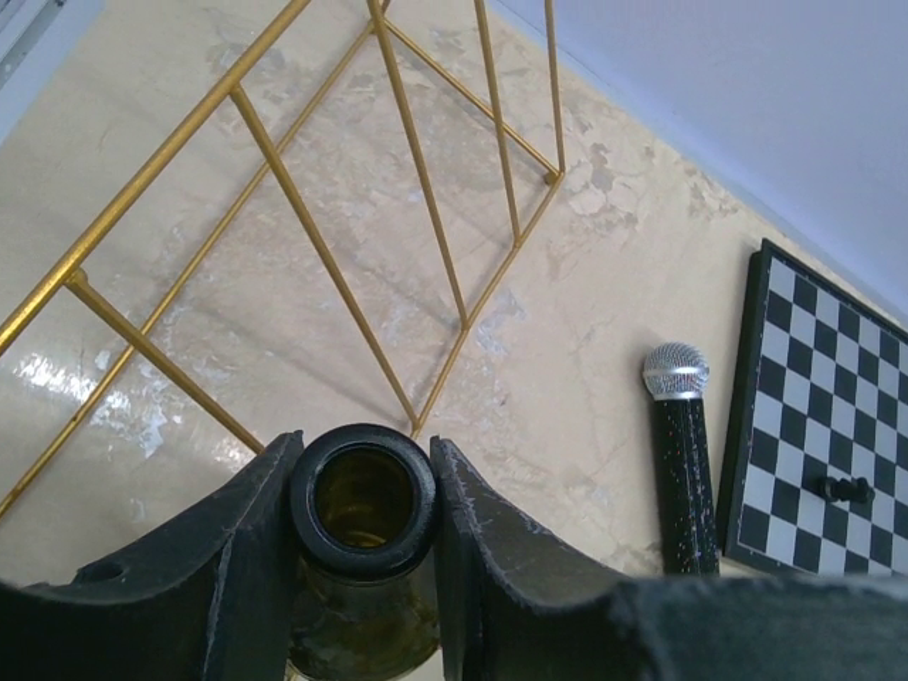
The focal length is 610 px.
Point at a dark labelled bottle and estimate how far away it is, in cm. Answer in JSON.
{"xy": [362, 483], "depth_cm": 13.4}
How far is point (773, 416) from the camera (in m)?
0.564
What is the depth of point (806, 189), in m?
0.642
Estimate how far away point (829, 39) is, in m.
0.498
